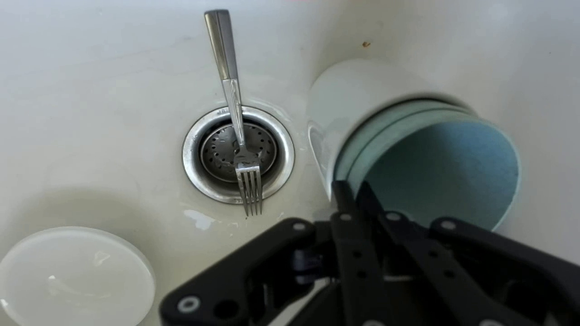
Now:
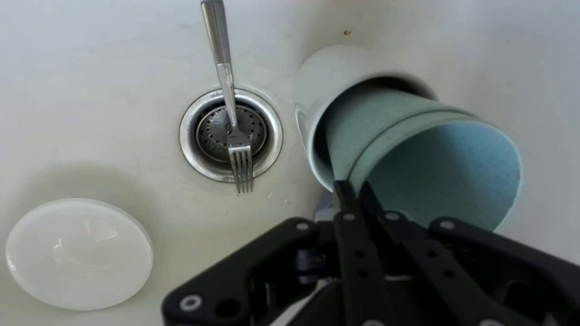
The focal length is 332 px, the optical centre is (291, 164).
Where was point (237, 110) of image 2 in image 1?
[245, 127]
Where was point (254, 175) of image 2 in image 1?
[264, 197]
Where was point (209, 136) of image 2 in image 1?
[215, 155]
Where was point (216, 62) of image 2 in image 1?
[222, 78]
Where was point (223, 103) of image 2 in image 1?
[229, 121]
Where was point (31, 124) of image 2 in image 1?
[20, 147]
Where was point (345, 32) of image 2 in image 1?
[364, 44]
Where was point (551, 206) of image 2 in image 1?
out of view
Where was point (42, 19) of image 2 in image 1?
[29, 34]
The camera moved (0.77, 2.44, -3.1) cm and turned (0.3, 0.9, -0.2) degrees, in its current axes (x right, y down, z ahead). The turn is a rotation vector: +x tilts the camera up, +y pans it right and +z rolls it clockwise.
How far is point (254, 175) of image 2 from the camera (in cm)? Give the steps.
Match in image 1: (264, 197)
Lens distortion: small
Corrected for the turn = (264, 197) rotated by (-0.3, -0.9, 0.2) degrees = (259, 199)
Disparity in y = 199 - 175 = 24 px
Pixels from centre = 199 - 164 = 35 px
Depth = (focal length * move down - pixels from centre * move ahead) / disparity = (332 * 2.44 - 35 * (-3.1)) / 24 = (810.08 - (-108.5)) / 24 = 918.58 / 24 = 38.3 cm
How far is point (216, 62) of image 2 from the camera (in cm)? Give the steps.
Match in image 1: (222, 78)
Lens distortion: small
Corrected for the turn = (222, 78) rotated by (-0.3, -0.9, 0.2) degrees = (217, 79)
Disparity in y = 79 - 62 = 17 px
Pixels from centre = 79 - 164 = -85 px
Depth = (focal length * move down - pixels from centre * move ahead) / disparity = (332 * 2.44 - (-85) * (-3.1)) / 17 = (810.08 - 263.5) / 17 = 546.58 / 17 = 32.2 cm
